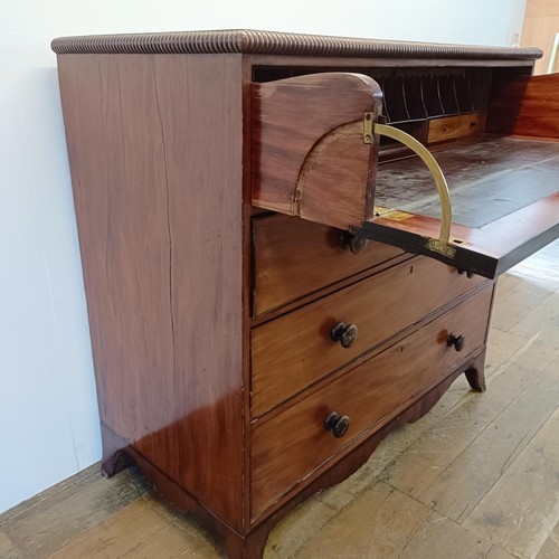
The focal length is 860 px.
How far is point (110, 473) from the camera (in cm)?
213.4
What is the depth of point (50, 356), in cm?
199.1
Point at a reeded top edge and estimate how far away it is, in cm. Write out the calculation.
Pixel: (280, 46)
Endpoints: (51, 43), (541, 53)
Size in the image = sqrt((541 - 51)^2 + (53 - 43)^2) = 490 px
Physical size: about 83.9 cm
Depth = focal length * physical size / size in the image = 860 * 83.9 / 490 = 147.3 cm
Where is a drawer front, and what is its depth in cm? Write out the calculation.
Pixel: (360, 400)
Endpoints: (250, 485), (490, 306)
Size in the image = sqrt((490 - 250)^2 + (485 - 306)^2) = 299 px
Physical size: about 66.8 cm
Depth = focal length * physical size / size in the image = 860 * 66.8 / 299 = 192.1 cm
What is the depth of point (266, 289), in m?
1.558
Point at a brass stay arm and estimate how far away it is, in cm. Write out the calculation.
Pixel: (436, 176)
Endpoints: (369, 113), (455, 253)
Size in the image = sqrt((455 - 369)^2 + (253 - 113)^2) = 164 px
Physical size: about 24.6 cm
Depth = focal length * physical size / size in the image = 860 * 24.6 / 164 = 129.0 cm
